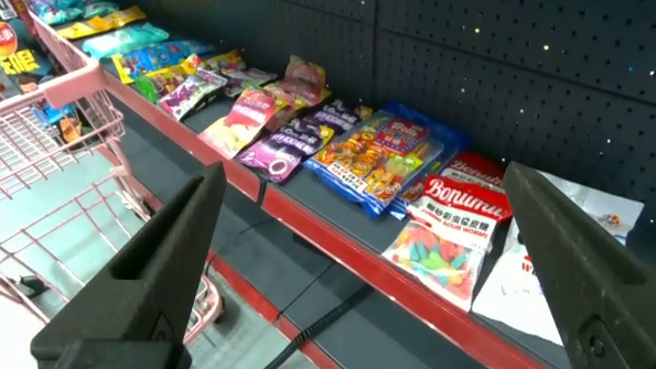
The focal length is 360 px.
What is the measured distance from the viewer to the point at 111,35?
3.366 ft

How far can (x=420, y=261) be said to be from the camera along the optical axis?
0.469 m

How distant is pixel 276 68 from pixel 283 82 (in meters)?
0.101

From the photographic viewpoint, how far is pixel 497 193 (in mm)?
511

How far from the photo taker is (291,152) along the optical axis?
63.9 cm

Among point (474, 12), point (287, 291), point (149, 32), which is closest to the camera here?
point (474, 12)

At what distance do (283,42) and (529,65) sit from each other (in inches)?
21.02

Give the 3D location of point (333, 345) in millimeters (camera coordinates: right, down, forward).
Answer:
(14, 365, 824)

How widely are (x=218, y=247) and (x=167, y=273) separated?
3.312 feet

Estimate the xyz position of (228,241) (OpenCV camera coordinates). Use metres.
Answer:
(-0.279, 0.164, 1.044)

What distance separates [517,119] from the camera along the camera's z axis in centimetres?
56.5

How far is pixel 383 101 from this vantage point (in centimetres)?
73.5

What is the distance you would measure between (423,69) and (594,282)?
0.603 metres

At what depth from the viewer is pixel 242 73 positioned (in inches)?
35.59

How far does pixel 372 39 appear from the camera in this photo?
0.669 metres

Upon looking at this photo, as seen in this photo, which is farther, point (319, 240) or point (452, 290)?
point (319, 240)

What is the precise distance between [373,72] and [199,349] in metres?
0.814

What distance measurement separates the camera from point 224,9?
0.930 metres

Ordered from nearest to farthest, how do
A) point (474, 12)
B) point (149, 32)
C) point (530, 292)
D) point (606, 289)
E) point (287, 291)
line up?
point (606, 289), point (530, 292), point (474, 12), point (287, 291), point (149, 32)

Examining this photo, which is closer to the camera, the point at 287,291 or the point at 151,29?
the point at 287,291

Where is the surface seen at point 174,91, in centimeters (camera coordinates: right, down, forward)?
(-33.5, -20.3, 81.1)

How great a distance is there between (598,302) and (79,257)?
1371mm

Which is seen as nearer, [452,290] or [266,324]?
[452,290]
